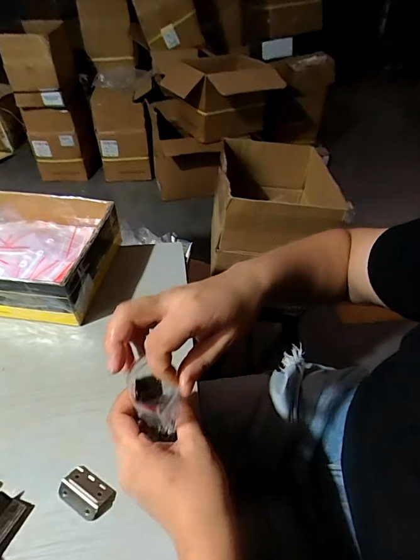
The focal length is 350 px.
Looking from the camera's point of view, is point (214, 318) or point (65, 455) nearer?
point (214, 318)

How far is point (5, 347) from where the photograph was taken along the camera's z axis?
41.8 centimetres

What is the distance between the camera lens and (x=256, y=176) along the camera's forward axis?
935mm

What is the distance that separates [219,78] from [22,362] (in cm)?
161.4

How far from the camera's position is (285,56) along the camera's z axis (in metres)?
2.339

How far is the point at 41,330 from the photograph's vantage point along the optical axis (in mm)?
434

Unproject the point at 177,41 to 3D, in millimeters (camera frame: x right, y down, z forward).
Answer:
(-173, -1269, 1889)

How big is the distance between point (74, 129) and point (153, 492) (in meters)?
2.122

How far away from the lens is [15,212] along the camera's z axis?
0.547 meters

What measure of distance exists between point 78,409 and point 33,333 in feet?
0.416

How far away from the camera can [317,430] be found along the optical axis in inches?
19.30

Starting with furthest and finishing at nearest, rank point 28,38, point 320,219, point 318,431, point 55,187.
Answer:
point 55,187, point 28,38, point 320,219, point 318,431

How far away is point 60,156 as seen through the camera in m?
2.081

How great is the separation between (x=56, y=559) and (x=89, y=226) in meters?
0.402

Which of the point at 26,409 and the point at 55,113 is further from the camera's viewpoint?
the point at 55,113

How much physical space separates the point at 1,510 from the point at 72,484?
0.188ft

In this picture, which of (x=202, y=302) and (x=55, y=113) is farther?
(x=55, y=113)

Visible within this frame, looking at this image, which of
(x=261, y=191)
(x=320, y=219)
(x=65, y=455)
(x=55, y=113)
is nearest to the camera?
(x=65, y=455)

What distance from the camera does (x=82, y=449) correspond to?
33.5cm

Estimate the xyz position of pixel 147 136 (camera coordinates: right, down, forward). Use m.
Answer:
(-0.370, -0.845, 2.092)

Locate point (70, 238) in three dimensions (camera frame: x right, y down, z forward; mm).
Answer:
(-199, -59, 503)

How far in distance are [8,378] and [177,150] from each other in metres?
1.606

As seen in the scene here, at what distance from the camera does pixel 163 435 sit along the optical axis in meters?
0.294
